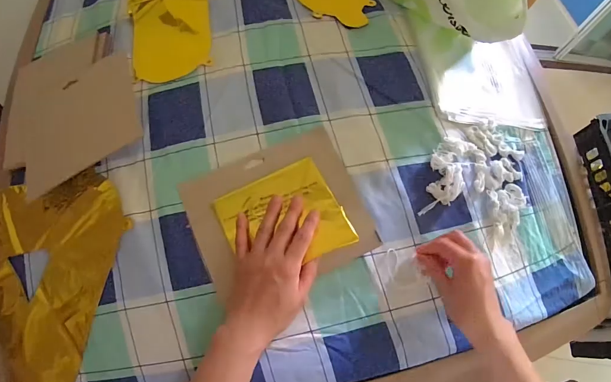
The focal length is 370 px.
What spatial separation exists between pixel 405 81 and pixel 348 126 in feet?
0.372

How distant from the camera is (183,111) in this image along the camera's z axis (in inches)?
17.84

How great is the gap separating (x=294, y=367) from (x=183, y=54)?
0.431 metres

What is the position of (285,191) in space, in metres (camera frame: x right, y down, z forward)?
(-0.023, 0.000, 0.418)

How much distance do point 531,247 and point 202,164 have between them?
445mm

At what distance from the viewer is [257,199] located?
0.416m

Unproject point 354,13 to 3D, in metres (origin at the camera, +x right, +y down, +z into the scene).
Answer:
(0.070, -0.278, 0.517)

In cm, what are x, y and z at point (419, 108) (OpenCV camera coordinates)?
(15.0, -11.4, 47.0)

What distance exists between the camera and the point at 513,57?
1.768ft

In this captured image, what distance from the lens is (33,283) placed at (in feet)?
1.214

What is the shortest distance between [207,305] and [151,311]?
6.7 centimetres

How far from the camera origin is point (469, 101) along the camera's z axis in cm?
48.3

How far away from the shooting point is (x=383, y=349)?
37.2 cm

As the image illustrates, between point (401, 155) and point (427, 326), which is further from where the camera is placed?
point (401, 155)

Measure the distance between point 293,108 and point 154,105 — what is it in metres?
0.186

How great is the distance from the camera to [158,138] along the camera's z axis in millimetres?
436

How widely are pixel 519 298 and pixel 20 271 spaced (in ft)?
2.152

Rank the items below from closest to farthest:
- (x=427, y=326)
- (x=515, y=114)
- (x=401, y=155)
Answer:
(x=427, y=326) < (x=401, y=155) < (x=515, y=114)

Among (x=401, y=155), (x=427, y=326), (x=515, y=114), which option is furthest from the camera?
(x=515, y=114)

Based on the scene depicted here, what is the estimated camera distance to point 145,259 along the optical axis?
0.389 metres

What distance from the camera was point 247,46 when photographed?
48.9 cm

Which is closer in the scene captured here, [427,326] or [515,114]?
[427,326]
